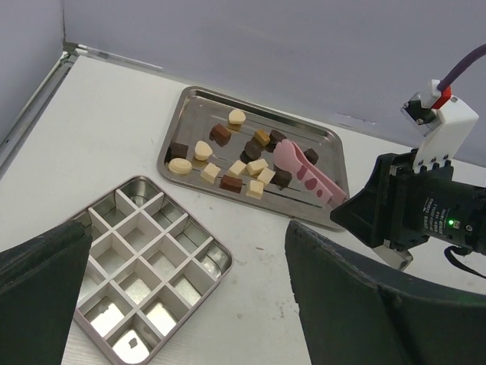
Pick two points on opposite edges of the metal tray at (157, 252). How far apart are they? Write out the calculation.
True size ≈ 18.8 cm
Edge pixels: (78, 324), (183, 209)
Apparent size = sqrt((183 - 78)^2 + (324 - 209)^2) = 156 px
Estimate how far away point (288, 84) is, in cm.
72.2
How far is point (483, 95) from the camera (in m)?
0.676
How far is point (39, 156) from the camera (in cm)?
51.1
